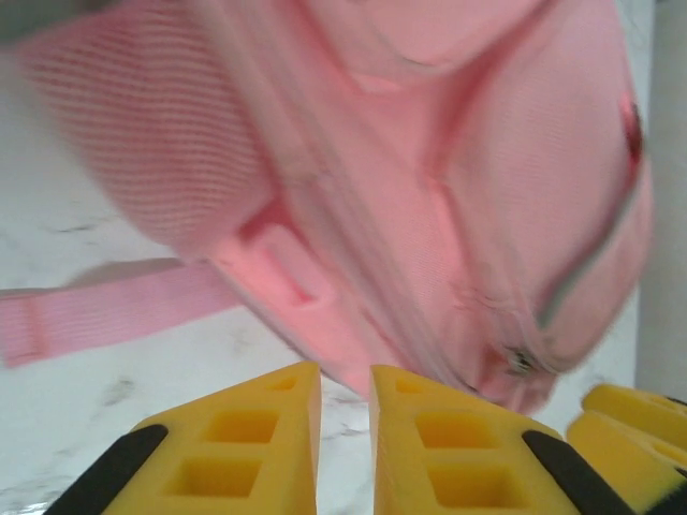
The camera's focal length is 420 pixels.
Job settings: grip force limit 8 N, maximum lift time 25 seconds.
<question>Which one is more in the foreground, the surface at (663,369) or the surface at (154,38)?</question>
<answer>surface at (154,38)</answer>
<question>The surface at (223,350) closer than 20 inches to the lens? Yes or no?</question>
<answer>Yes.</answer>
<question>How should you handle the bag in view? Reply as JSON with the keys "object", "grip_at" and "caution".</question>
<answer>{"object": "pink bag", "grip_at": "a fold of fabric or the loose strap", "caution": "avoid pulling on the mesh pocket or the zippers"}</answer>
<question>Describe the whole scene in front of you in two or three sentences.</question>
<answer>A pink fabric bag with a mesh side pocket and zippers lies on a white surface with grey marbled markings. A pink strap extends from it to the left. Your yellow gripper fingers are visible along the bottom of the view.</answer>
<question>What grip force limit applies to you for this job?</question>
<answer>Your grip force limit is 8 N.</answer>
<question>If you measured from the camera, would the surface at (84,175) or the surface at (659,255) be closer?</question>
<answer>surface at (84,175)</answer>
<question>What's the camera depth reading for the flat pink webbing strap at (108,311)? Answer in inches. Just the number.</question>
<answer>6.9</answer>
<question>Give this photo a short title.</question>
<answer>Pink backpack below yellow gripper</answer>
